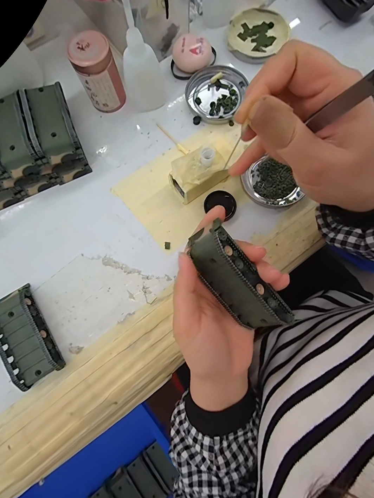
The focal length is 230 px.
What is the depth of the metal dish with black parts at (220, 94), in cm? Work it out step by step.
Opposite edges: (185, 88), (246, 88)
Actual size: about 7.9 cm
Size in pixels = 246 - 185 = 61 px
Depth = focal length * actual size / size in pixels = 230 * 7.9 / 61 = 29.8 cm
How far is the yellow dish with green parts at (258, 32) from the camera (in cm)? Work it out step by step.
Opposite edges: (226, 35), (290, 35)
Actual size: about 8.5 cm
Size in pixels = 290 - 226 = 64 px
Depth = focal length * actual size / size in pixels = 230 * 8.5 / 64 = 30.5 cm
